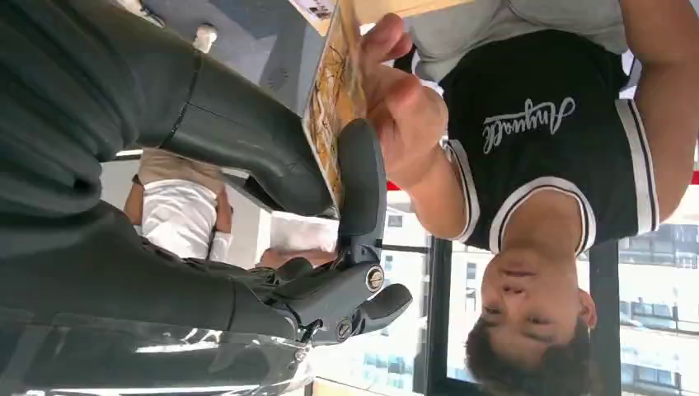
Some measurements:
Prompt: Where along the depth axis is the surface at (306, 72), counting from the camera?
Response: I'd estimate 1.264 metres.

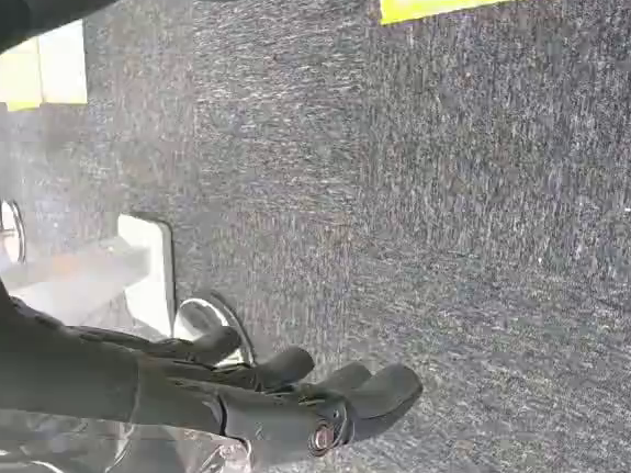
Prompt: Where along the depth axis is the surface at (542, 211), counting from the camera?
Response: I'd estimate 0.584 metres.

